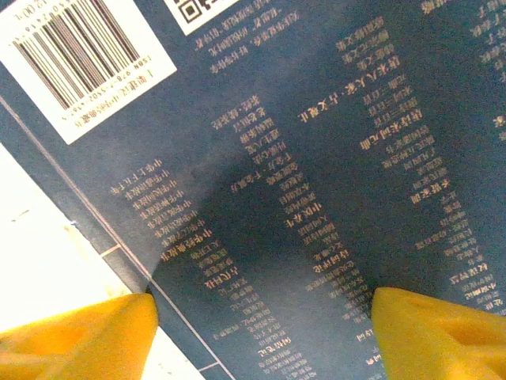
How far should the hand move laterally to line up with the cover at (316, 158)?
Right: 1.4 cm
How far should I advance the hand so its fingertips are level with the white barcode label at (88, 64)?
1.1 cm
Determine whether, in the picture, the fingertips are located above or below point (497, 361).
Above
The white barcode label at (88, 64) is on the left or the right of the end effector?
Left
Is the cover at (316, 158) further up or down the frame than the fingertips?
Up
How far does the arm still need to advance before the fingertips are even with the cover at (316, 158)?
0.8 cm
